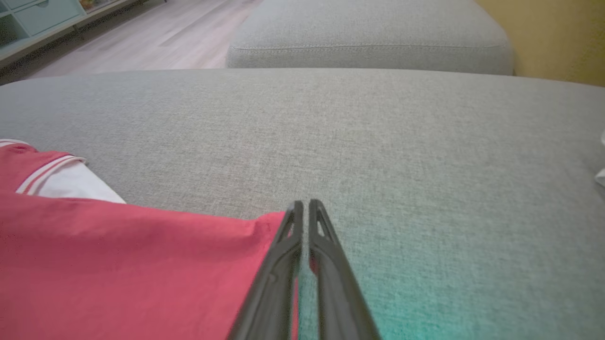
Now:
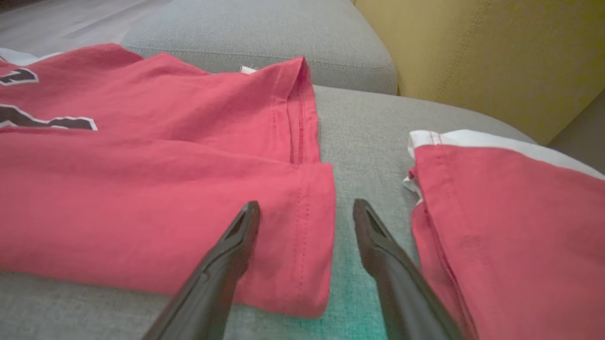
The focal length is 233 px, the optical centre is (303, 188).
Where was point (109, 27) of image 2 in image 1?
[195, 33]
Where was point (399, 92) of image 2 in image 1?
[515, 71]
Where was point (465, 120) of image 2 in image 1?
out of view
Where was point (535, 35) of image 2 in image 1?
out of view
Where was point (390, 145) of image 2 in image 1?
[565, 136]
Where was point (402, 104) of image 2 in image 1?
[552, 88]
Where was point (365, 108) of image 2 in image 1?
[516, 94]
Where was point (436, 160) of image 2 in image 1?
out of view
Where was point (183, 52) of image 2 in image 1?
[289, 49]
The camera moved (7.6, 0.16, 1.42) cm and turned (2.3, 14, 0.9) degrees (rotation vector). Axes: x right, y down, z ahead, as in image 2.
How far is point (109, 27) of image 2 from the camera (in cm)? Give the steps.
In image 1: (195, 33)
Lens distortion: too large to triangulate
Estimated depth ≈ 135.9 cm
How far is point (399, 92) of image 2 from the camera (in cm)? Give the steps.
In image 1: (515, 71)
Lens distortion: too large to triangulate
Estimated depth ≈ 50.1 cm
